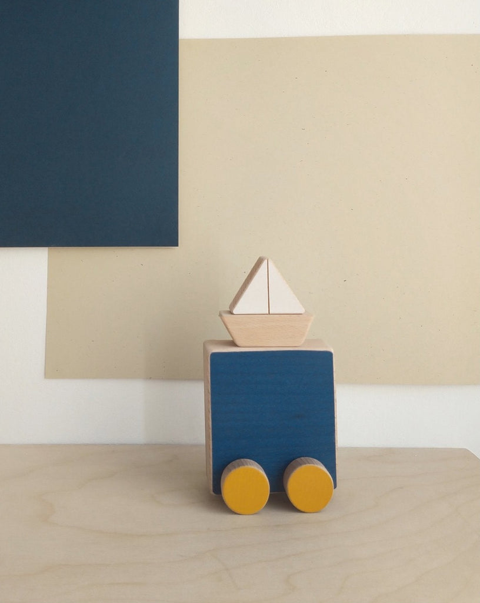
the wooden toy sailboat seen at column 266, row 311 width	6 cm
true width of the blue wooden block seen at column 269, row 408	9 cm
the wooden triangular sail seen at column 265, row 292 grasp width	5 cm
